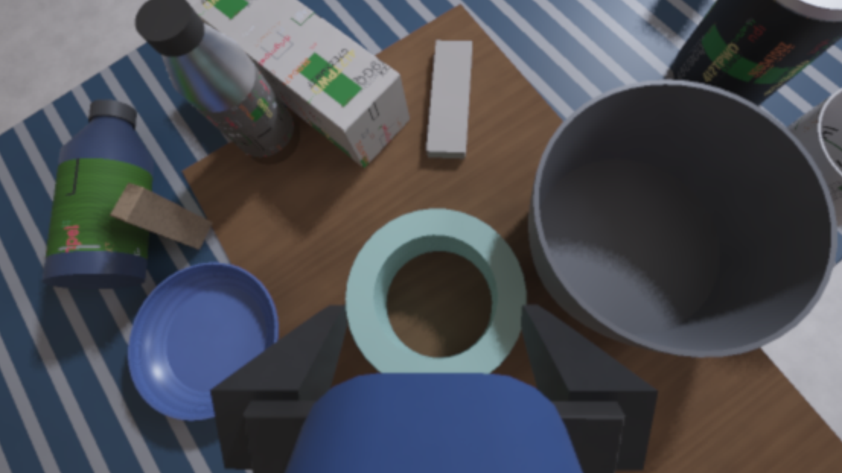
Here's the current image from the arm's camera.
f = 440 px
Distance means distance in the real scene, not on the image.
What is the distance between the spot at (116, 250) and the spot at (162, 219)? 1.6 inches.
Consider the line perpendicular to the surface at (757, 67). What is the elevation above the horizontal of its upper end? 0°.
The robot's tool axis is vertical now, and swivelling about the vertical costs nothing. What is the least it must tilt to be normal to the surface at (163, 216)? 90°.
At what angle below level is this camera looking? 75°.
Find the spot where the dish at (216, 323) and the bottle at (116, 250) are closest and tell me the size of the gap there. 0.5 inches.
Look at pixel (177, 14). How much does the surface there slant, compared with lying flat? 0°.
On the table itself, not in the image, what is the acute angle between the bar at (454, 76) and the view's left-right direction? 85°.
